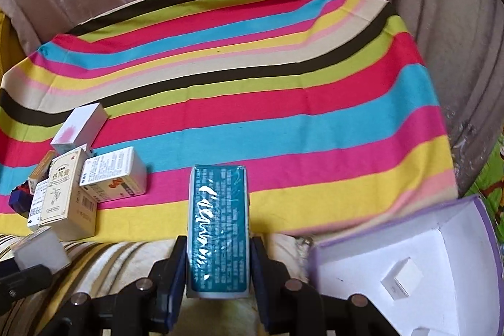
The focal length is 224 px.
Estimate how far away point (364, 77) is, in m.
0.259
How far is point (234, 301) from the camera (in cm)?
12.3
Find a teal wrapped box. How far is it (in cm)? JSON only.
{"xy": [219, 230], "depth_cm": 10.5}
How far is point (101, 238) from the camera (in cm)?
21.9
